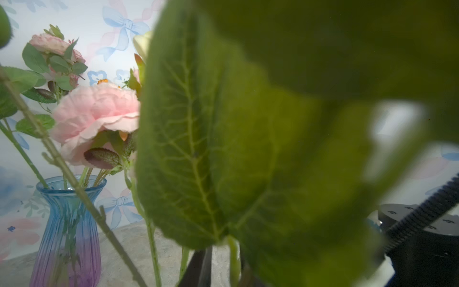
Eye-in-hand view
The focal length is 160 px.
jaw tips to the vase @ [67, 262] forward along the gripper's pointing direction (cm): 12
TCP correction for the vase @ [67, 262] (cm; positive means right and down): -30, 23
